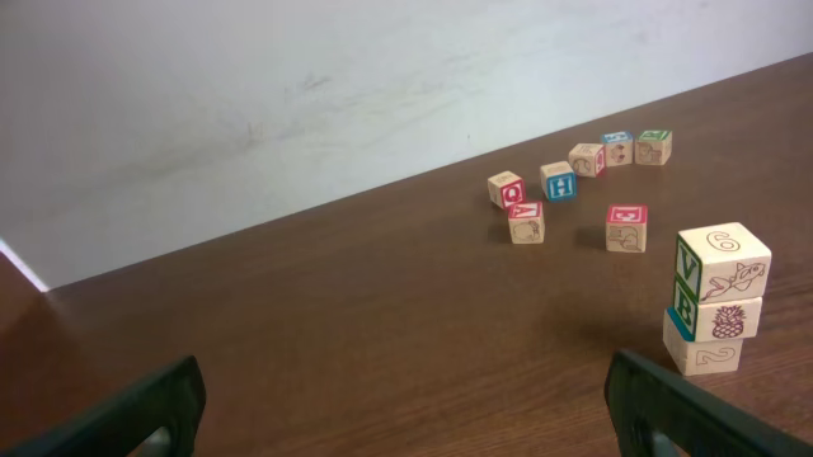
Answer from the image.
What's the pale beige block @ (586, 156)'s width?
The pale beige block @ (586, 156): about 4.1 cm.
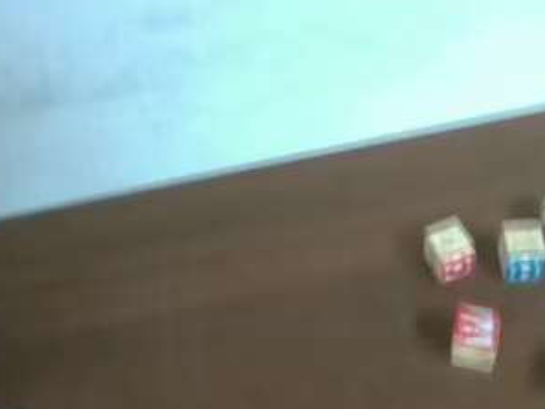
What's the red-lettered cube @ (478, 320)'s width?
The red-lettered cube @ (478, 320): about 3.2 cm.
